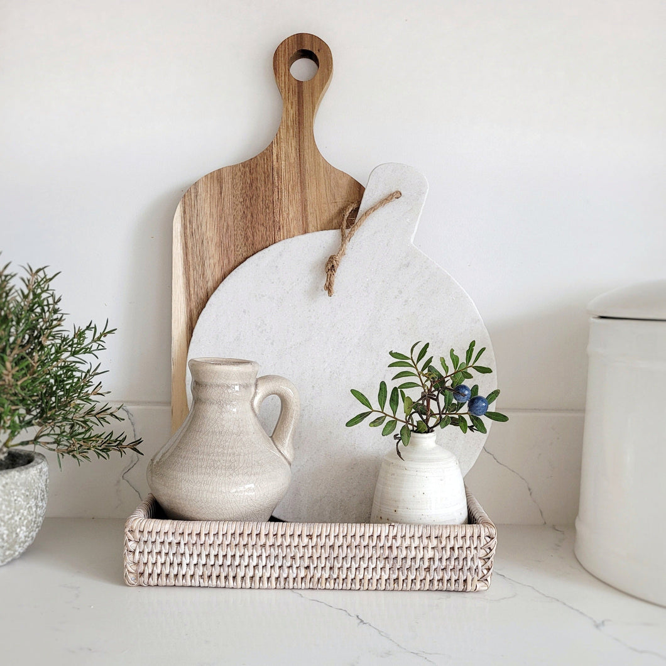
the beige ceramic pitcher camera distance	883 mm
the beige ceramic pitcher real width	159 mm
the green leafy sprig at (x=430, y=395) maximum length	153 mm
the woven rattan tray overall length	342 mm
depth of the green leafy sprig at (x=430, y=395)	921 mm
